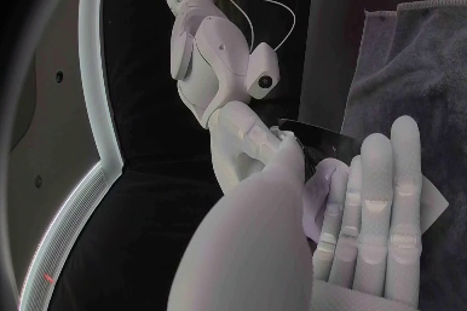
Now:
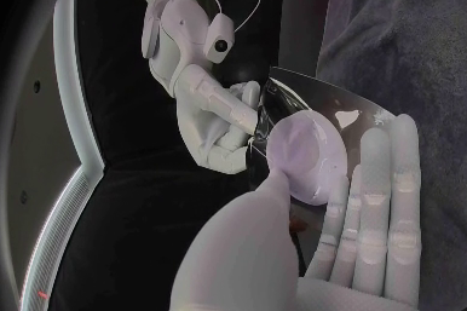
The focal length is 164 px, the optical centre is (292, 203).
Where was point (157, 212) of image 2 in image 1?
[173, 220]
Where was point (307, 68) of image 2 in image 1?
[335, 98]
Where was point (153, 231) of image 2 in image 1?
[166, 238]
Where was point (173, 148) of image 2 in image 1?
[192, 157]
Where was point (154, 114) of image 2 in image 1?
[175, 122]
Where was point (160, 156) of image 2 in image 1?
[179, 164]
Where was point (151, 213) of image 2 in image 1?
[166, 220]
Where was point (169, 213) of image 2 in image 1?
[185, 223]
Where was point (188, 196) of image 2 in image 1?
[204, 208]
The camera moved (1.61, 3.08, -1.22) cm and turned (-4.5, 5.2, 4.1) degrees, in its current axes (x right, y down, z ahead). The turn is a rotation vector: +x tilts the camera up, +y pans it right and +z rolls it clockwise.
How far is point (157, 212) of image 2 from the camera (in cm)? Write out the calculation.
In image 1: (173, 220)
Lens distortion: too large to triangulate
Estimated depth ≈ 86.5 cm
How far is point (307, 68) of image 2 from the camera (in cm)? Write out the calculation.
In image 1: (335, 98)
Lens distortion: too large to triangulate
Estimated depth ≈ 30.3 cm
